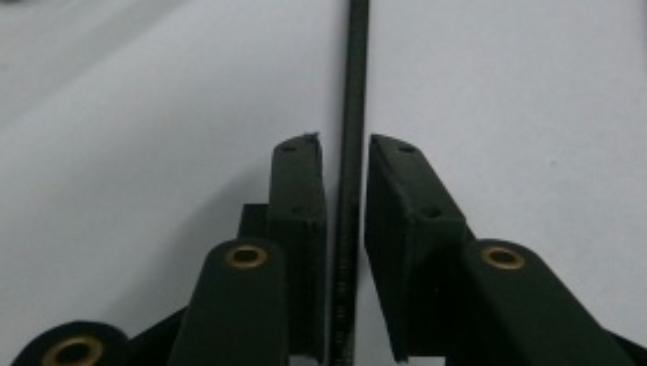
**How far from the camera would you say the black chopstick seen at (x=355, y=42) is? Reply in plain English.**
From the lens, the black chopstick seen at (x=355, y=42) is about 138 millimeters away.

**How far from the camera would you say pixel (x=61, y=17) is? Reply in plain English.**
From the lens, pixel (x=61, y=17) is about 133 millimeters away.

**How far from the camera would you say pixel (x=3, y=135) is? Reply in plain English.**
From the lens, pixel (x=3, y=135) is about 119 millimeters away.

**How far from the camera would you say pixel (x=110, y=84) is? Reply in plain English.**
From the lens, pixel (x=110, y=84) is about 127 millimeters away.

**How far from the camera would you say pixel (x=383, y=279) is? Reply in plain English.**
From the lens, pixel (x=383, y=279) is about 87 millimeters away.

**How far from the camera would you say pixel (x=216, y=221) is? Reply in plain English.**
From the lens, pixel (x=216, y=221) is about 117 millimeters away.

